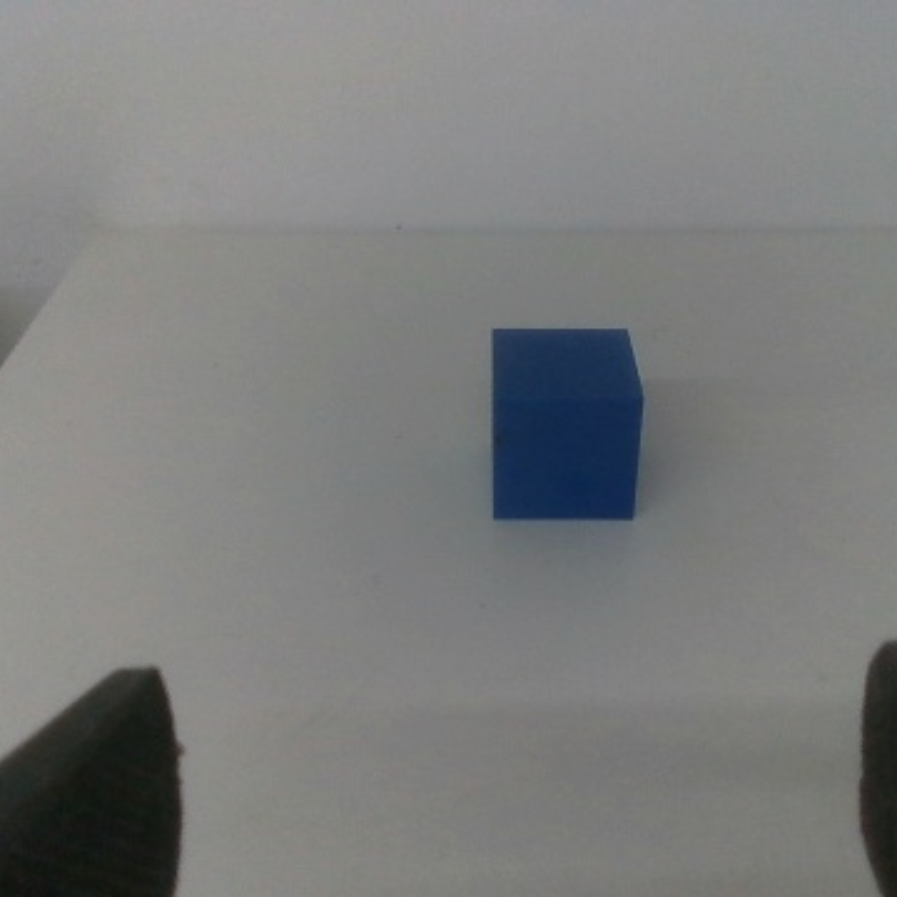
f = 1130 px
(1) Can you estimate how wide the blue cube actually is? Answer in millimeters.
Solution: 50
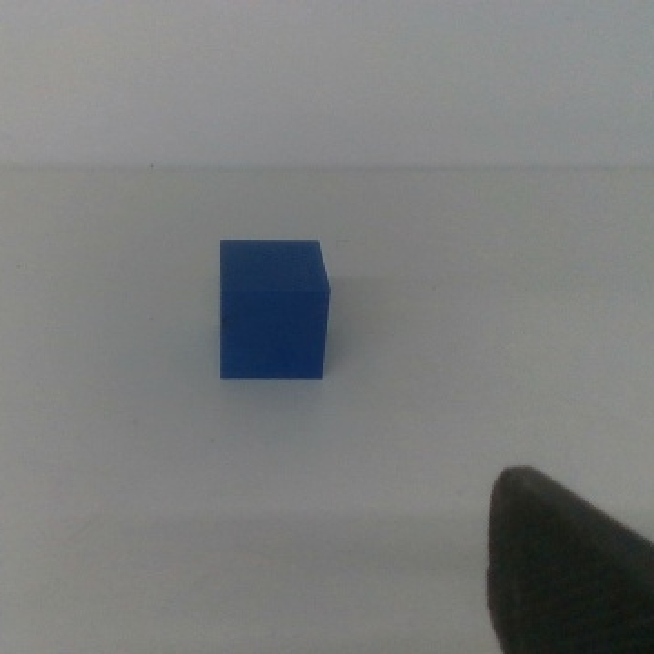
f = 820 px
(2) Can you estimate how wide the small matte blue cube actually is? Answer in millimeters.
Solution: 49
